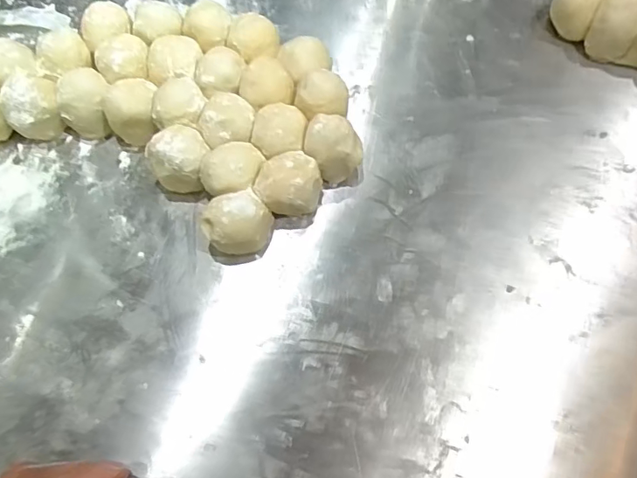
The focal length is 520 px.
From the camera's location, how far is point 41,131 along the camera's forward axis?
1.309 ft

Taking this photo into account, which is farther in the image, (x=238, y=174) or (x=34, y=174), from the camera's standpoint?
(x=34, y=174)

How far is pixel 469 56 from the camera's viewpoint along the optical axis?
46.7 cm

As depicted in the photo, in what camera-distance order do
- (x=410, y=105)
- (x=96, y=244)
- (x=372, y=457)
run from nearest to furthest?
1. (x=372, y=457)
2. (x=96, y=244)
3. (x=410, y=105)

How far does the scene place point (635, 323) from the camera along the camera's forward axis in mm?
387

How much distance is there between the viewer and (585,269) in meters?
0.405

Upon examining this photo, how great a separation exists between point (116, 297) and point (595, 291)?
35.1 centimetres

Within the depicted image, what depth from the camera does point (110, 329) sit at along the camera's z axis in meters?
0.364

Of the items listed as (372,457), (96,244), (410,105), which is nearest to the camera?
(372,457)

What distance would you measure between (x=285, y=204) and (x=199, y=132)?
0.287ft

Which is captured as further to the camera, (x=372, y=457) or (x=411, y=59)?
(x=411, y=59)

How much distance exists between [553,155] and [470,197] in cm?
8.2

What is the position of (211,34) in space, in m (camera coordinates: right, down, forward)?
(-0.086, -0.163, 0.416)

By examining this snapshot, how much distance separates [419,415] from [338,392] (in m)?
0.057

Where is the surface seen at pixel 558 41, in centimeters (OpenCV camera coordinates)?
(21.2, -17.5, 47.8)

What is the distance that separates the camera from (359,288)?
387 millimetres

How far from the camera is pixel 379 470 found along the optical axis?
345 mm

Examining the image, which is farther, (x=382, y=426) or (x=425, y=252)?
(x=425, y=252)

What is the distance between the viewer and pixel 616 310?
15.41 inches

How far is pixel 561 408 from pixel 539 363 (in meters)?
0.032

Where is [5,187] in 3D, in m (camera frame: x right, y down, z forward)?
(-0.249, -0.041, 0.405)

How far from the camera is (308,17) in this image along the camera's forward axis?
0.477 meters

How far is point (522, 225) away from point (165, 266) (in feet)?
0.906
